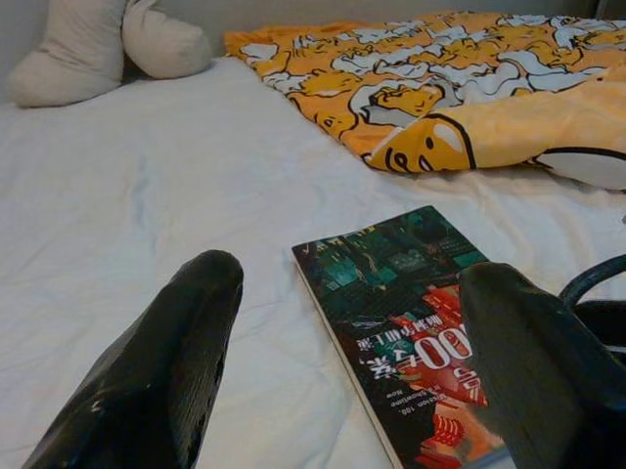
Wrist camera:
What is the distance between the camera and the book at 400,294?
~295 mm
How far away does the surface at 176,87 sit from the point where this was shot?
~885 mm
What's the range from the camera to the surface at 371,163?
~477 mm
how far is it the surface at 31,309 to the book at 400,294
~310 mm
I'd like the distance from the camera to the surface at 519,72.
~653 mm
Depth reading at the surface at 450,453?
~204 mm
